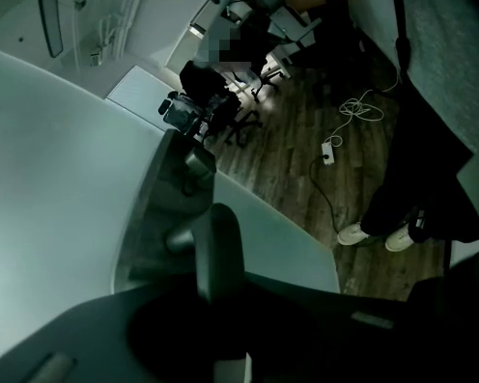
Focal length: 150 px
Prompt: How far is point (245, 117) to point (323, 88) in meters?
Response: 1.03 metres

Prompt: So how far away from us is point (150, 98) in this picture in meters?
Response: 2.52 metres

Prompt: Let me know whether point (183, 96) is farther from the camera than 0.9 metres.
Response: yes

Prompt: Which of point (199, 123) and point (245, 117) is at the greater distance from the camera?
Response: point (199, 123)

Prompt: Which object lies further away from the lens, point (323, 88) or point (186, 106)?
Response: point (186, 106)

